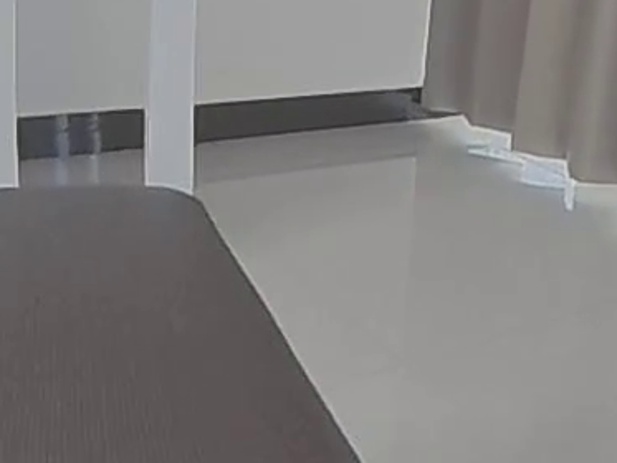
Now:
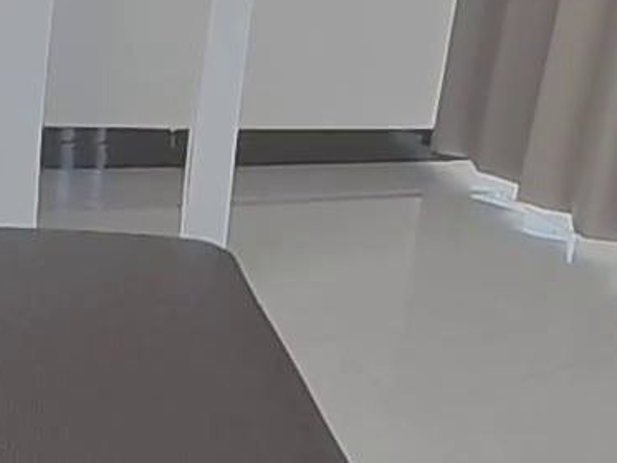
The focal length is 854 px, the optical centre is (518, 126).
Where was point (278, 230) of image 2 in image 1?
[273, 197]
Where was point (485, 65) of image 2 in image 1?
[469, 14]
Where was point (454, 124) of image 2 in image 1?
[442, 78]
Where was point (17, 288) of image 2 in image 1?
out of view
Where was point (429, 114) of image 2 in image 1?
[417, 71]
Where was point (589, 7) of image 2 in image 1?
out of view
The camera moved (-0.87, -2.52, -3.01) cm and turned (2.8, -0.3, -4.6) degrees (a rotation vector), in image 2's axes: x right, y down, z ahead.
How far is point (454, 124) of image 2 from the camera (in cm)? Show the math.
Same point in image 1: (442, 78)
Lens distortion: small
With the camera's turn undone = (442, 78) rotated by (-2.8, 0.3, 4.6) degrees = (449, 114)
Parallax in y = 114 - 124 = -10 px
Pixels from centre = 114 - 126 = -12 px
Depth = (focal length × move down - pixels from centre × move ahead) / parallax = (854 × (-2.52) - (-12) × (-3.01)) / (-10) = (-2152.08 - 36.12) / (-10) = -2188.2 / (-10) = 218.8 cm
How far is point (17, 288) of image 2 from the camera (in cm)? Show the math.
Same point in image 1: out of view, so can't triangulate
Depth by eye ≈ 36.1 cm
